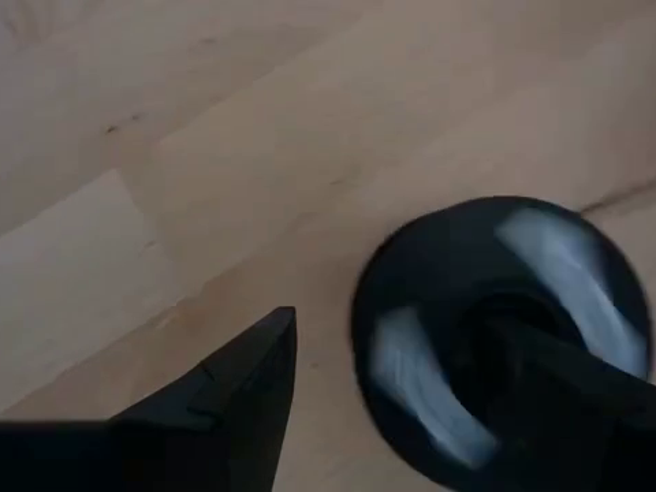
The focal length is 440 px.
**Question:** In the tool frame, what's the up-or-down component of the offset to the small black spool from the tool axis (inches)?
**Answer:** 0.7 in up.

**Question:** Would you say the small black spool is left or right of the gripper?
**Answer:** Right.

